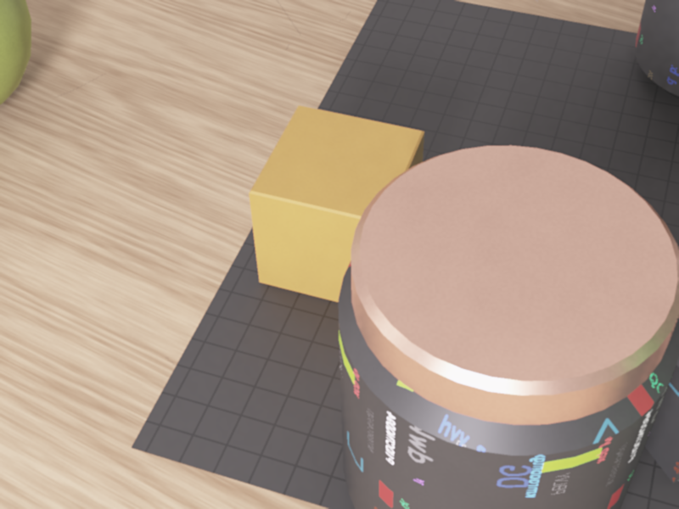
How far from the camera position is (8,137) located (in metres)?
0.401

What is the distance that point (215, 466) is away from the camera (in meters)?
0.301

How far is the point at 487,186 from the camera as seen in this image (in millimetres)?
242

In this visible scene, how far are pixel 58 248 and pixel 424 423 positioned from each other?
187 mm

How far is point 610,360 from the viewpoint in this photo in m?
0.208

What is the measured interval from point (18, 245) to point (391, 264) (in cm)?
18.6

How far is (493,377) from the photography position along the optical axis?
0.205m

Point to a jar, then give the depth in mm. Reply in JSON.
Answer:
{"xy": [504, 334], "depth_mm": 213}

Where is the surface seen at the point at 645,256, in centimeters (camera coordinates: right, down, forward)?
(6.8, 0.0, 22.6)

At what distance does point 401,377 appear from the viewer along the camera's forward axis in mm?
220

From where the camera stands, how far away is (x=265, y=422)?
1.019 ft

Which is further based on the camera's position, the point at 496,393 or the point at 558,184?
the point at 558,184

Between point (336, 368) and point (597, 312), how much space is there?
0.123m

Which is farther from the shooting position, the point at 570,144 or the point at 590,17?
the point at 590,17

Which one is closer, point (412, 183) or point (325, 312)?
point (412, 183)

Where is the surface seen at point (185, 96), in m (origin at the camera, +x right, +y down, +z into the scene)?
(-0.063, -0.065, 0.416)

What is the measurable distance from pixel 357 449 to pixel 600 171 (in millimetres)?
91

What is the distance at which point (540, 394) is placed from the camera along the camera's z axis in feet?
0.672
